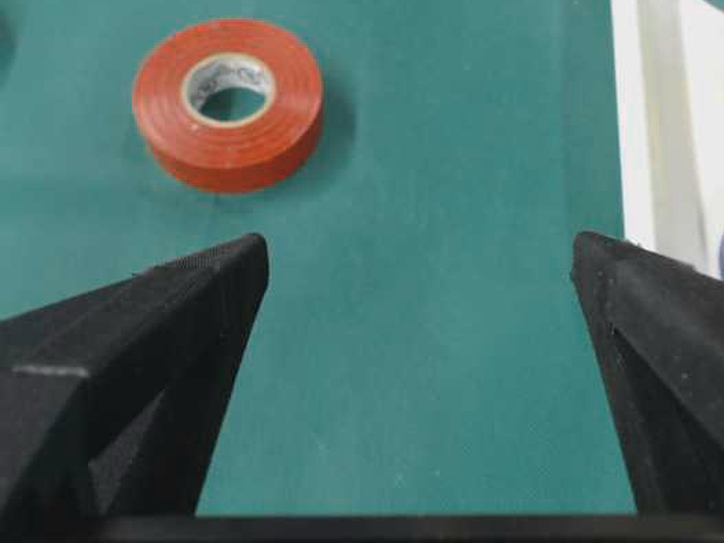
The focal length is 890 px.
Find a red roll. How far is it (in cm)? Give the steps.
Location: (249, 154)
Edges: (133, 106), (322, 106)
Span in the image = 322 − 133 = 189 px
Real span ≈ 7.1 cm
Distance = focal length × real span ÷ span in the image = 890 × 7.1 ÷ 189 = 33.4 cm
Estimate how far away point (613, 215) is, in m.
0.350
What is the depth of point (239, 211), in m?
0.341
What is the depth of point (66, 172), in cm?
34.5
